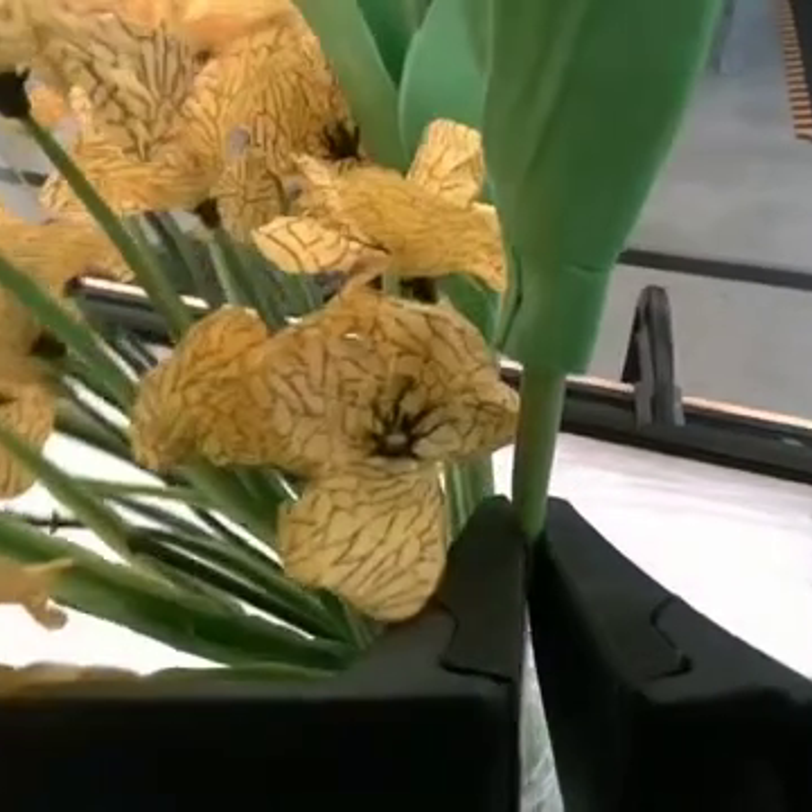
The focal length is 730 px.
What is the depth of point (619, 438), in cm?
37.4
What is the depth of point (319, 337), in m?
0.093
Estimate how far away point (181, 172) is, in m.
0.110
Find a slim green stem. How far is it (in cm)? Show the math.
Pixel: (544, 382)
Opposite edges: (529, 535), (544, 371)
Size in the image = √((544 − 529)² + (535 − 371)²) = 165 px
Real size ≈ 2.1 cm
Distance = focal length × real size / size in the image = 730 × 2.1 / 165 = 9.3 cm
